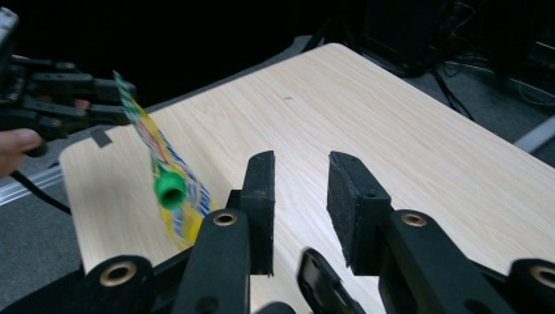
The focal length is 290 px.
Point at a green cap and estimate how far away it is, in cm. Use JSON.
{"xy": [170, 189], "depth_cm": 18.0}
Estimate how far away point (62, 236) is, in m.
1.02
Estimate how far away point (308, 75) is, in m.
0.58
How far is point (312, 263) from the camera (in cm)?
17.9
